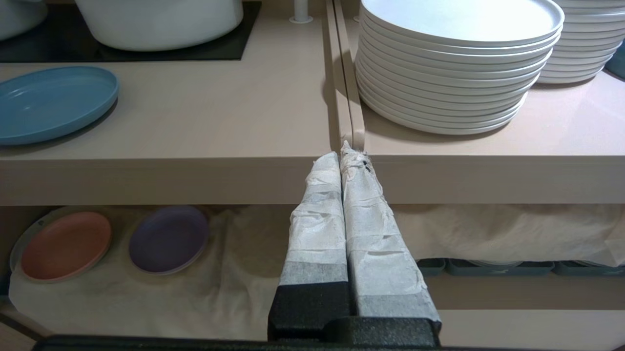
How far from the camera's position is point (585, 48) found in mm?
439

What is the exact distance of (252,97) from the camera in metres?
0.466

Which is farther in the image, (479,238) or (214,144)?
(479,238)

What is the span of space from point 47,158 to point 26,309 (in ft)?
1.737

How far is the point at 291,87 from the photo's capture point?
486mm

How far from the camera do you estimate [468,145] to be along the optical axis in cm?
38.4

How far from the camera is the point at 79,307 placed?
676mm

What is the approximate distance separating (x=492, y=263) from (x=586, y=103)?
421 mm

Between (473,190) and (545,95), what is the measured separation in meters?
0.200

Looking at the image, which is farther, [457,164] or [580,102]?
[580,102]

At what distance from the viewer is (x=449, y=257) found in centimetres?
71.2

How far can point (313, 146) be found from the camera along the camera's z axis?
0.385 metres

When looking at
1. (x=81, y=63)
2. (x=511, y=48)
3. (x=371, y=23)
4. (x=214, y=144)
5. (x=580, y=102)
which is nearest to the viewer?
(x=511, y=48)

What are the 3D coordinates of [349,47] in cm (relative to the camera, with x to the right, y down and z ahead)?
(6.0, -21.7, 52.9)

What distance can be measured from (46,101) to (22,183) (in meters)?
0.134

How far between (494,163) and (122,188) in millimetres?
471

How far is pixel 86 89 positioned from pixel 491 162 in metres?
0.584

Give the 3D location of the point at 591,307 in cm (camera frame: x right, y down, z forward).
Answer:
(63.1, 30.2, 70.1)

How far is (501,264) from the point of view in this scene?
2.390 ft

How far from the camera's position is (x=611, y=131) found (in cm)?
40.1

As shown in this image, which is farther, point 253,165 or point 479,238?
point 479,238

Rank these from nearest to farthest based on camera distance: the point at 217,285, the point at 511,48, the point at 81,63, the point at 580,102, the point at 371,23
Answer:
the point at 511,48 < the point at 371,23 < the point at 580,102 < the point at 81,63 < the point at 217,285

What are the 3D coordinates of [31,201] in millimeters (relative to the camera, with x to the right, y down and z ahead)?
(-390, 36, 425)
